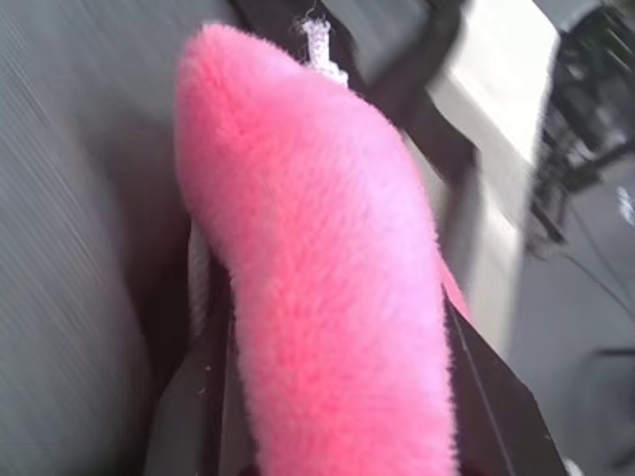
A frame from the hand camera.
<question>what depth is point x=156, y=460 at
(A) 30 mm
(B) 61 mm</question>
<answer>(B)</answer>
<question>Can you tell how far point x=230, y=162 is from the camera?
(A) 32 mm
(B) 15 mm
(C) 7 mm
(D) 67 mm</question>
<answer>(D)</answer>
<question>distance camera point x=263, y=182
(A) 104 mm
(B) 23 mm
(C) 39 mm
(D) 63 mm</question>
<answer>(D)</answer>
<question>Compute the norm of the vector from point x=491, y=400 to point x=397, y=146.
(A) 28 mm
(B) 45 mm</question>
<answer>(A)</answer>
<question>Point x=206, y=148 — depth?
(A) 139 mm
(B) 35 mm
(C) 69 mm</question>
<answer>(C)</answer>
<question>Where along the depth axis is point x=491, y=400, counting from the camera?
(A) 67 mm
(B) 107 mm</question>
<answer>(A)</answer>
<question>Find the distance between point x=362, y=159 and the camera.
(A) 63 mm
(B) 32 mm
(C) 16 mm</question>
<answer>(A)</answer>
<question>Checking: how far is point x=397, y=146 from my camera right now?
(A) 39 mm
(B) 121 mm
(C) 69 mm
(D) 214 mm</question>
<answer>(C)</answer>
